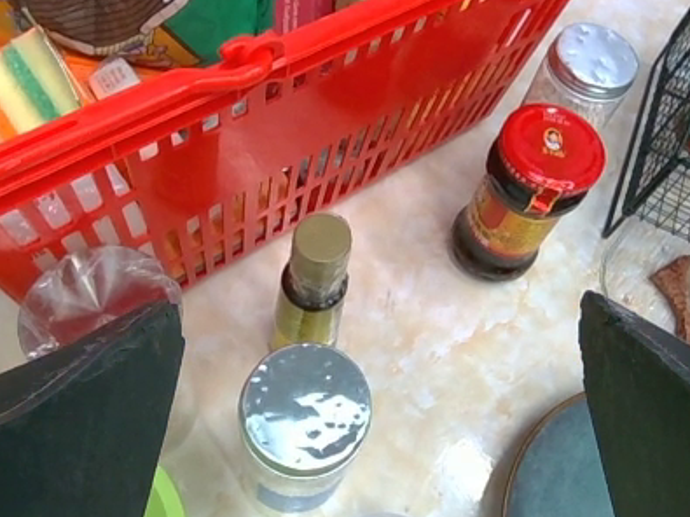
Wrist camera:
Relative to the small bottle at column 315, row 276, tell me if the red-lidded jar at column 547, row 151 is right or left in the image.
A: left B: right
B
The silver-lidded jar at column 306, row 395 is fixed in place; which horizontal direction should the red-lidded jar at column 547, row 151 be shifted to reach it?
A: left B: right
A
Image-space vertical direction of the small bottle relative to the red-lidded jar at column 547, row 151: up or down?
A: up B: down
B
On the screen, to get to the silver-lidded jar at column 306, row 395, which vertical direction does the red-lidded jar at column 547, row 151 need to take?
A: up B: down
B
